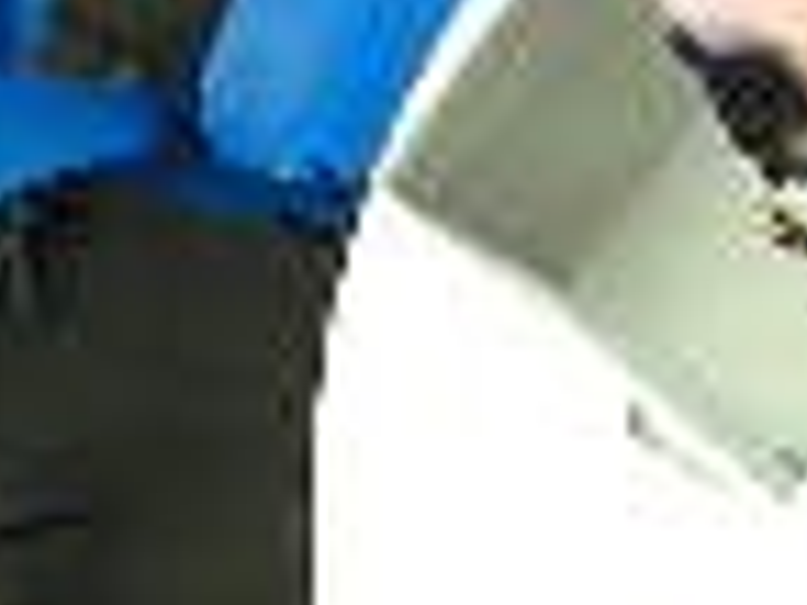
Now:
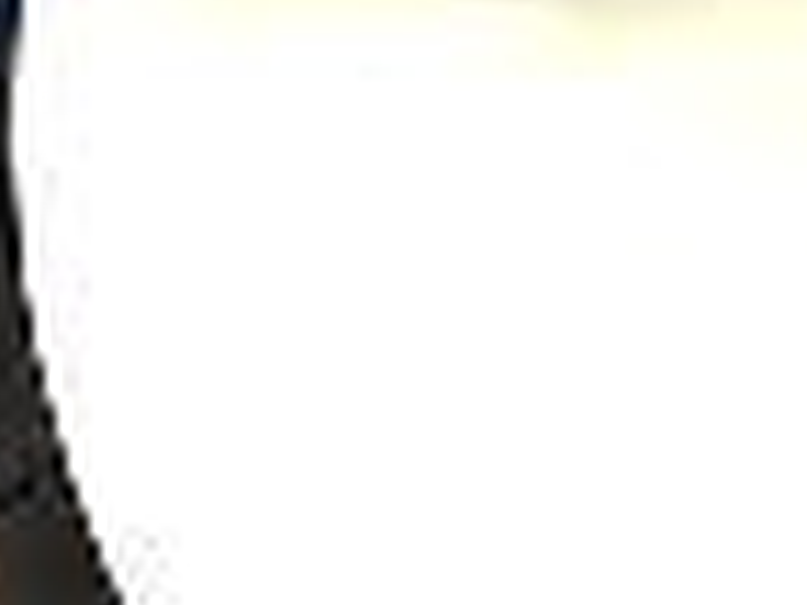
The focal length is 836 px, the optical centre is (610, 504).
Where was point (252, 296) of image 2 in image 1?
out of view
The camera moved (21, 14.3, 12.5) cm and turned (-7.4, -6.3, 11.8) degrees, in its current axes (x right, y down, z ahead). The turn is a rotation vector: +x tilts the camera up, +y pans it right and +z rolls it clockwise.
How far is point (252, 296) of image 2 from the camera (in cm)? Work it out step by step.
Match in image 1: out of view, so can't triangulate
Depth by eye: about 30.8 cm
